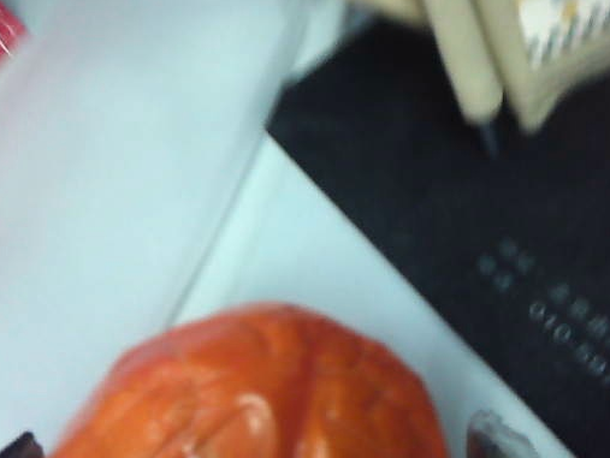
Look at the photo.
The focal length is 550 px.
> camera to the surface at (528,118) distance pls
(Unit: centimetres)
16.0 centimetres.
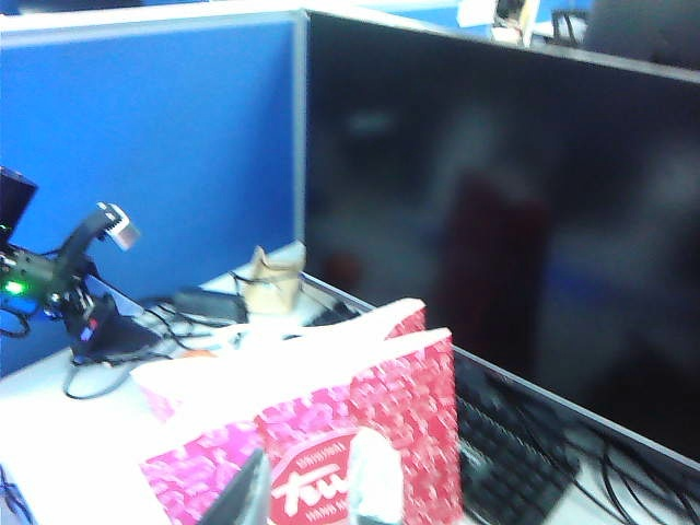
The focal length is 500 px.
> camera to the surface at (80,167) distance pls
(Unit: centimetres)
67.1 centimetres.
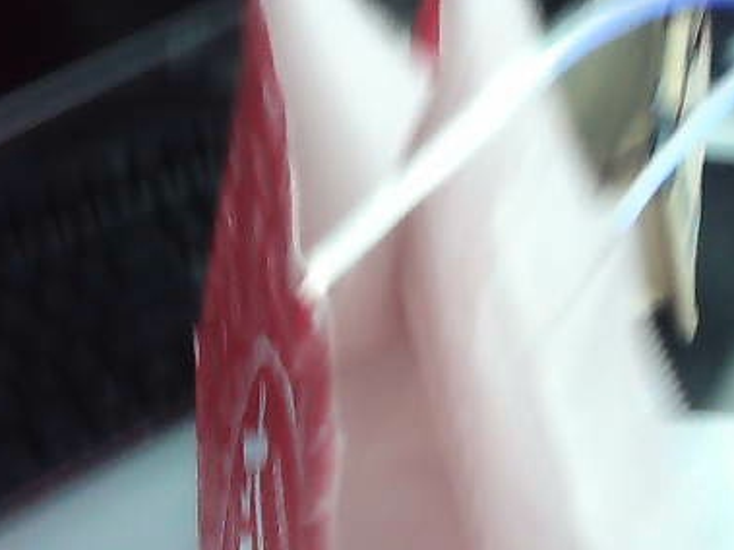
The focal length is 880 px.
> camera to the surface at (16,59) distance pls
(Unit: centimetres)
33.3 centimetres.
